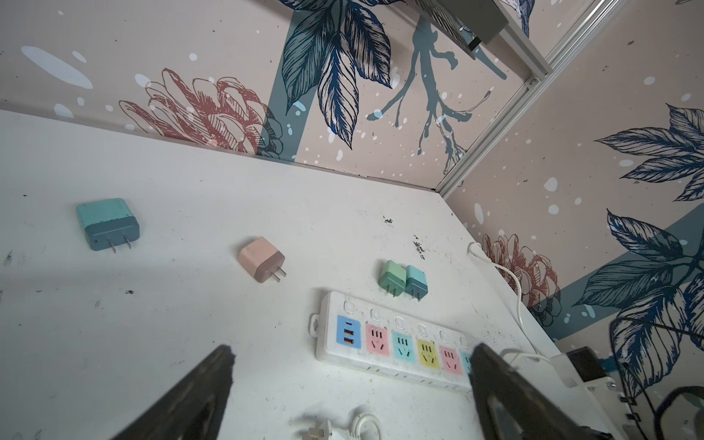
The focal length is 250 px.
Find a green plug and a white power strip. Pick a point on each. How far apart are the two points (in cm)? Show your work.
Green plug: pixel (392, 280), depth ≈ 42.1 cm
White power strip: pixel (375, 340), depth ≈ 32.1 cm
Difference across the image ≈ 6.2 cm
Depth difference = 42.1 - 32.1 = 10.0 cm
Distance = √(difference across the image² + depth difference²) = √(6.2² + 10.0²) = 11.8 cm
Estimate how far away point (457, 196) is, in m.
0.877
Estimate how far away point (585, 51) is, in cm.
61.0
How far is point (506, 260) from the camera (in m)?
0.731
